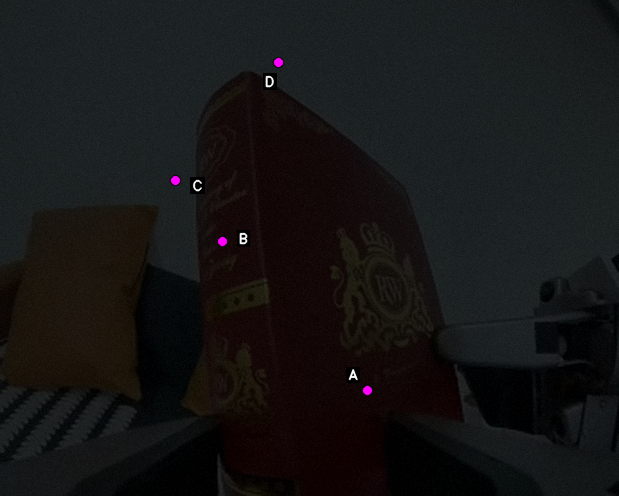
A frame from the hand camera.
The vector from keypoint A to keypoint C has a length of 0.822 metres.
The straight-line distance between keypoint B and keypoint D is 0.841 metres.
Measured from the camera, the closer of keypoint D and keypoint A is keypoint A.
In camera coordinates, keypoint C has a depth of 0.759 metres.
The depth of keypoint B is 0.105 metres.
